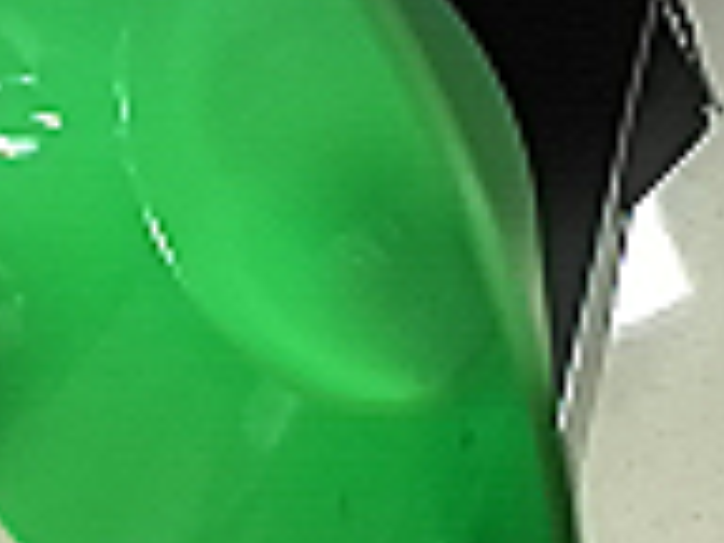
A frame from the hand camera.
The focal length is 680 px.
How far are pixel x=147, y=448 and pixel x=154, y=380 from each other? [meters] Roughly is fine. 0.02 meters
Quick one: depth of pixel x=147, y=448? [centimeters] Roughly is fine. 20 centimeters
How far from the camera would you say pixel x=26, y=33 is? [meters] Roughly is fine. 0.19 meters
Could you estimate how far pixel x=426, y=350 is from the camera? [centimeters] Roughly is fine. 17 centimeters
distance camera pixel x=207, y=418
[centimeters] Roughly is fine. 20 centimeters
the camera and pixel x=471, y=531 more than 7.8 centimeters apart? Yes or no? yes
